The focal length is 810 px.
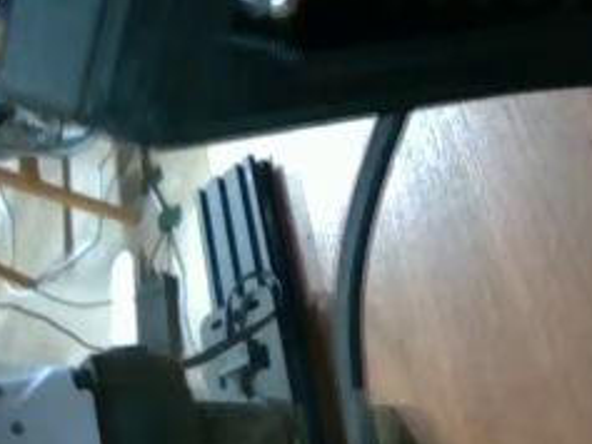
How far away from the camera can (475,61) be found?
0.275ft

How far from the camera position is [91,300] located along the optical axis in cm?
215.8

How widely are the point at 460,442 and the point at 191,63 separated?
399 millimetres

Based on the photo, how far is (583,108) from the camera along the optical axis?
42.4 cm

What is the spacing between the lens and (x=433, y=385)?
0.457 metres

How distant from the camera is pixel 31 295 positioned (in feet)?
7.732

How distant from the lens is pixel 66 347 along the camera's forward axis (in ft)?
7.197

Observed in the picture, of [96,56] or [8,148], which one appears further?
[8,148]

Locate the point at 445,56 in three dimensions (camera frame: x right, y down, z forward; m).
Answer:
(0.016, -0.017, 0.083)

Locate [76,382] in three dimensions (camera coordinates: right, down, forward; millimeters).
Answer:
(-98, 71, 378)

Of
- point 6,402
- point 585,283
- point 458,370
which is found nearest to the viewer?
point 6,402

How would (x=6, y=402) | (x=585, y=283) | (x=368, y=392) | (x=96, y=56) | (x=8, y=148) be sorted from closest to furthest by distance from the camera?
(x=96, y=56)
(x=6, y=402)
(x=585, y=283)
(x=368, y=392)
(x=8, y=148)

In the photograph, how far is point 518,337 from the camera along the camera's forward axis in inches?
16.82

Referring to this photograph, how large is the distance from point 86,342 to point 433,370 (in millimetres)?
1799

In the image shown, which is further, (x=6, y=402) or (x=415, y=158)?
(x=415, y=158)

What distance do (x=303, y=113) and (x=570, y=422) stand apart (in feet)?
1.188

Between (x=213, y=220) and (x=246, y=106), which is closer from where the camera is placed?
(x=246, y=106)

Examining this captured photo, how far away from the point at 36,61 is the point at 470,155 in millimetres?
413

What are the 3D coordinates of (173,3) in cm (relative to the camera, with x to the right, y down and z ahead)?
(-1.1, -2.0, 7.3)

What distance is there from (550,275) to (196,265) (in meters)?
0.280

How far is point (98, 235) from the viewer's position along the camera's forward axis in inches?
86.19

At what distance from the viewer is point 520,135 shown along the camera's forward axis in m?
0.447

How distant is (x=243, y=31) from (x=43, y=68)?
1.9 cm
